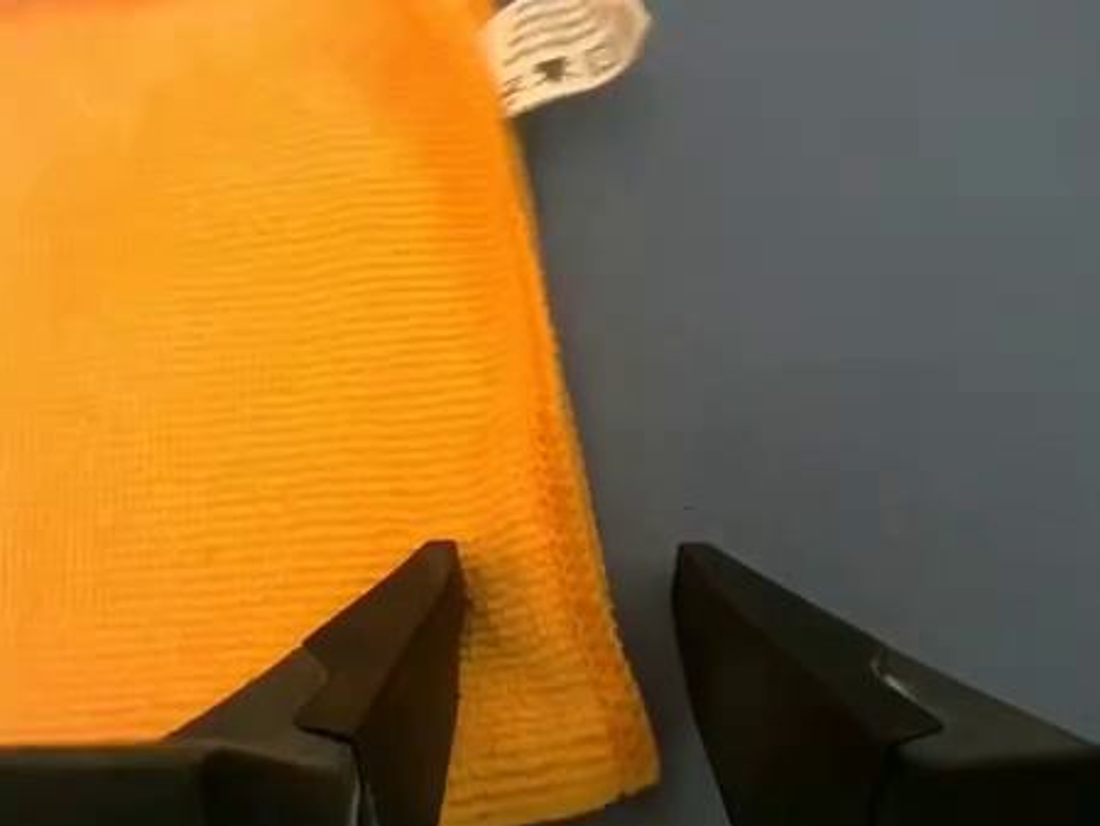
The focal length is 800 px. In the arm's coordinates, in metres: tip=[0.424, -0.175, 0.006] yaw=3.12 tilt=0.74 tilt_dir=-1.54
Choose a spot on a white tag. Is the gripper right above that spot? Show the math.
White tag: at (562, 47)
Spot straight below the gripper: (567, 586)
Gap right in the picture ≈ 0.001 m
Gap up in the picture ≈ 0.085 m
Picture right, in the arm's axes = (cos(yaw), sin(yaw)) = (cos(3.12), sin(3.12)) = (-1.000, 0.022)
Picture up, in the arm's axes = (-sin(yaw), cos(yaw)) = (-0.022, -1.000)
Move = gap right × picture right + gap up × picture up = 0.001 × (-1.000, 0.022) + 0.085 × (-0.022, -1.000) = (-0.003, -0.085) m
Target = tip + move = (0.424, -0.175) + (-0.003, -0.085) = (0.421, -0.260) m
Length of the move = √((-0.003)² + (-0.085)²) = 0.085 m
Lined up (within 0.02 m)? 0.085 ≥ 0.02, so no
